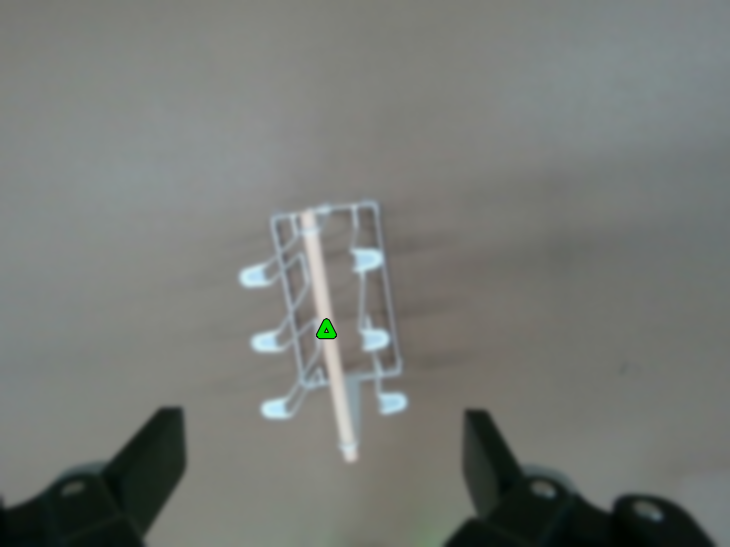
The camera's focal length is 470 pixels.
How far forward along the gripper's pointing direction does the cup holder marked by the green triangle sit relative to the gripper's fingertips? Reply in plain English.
The remaining forward travel before the fingers are even with the cup holder marked by the green triangle is 0.271 metres.

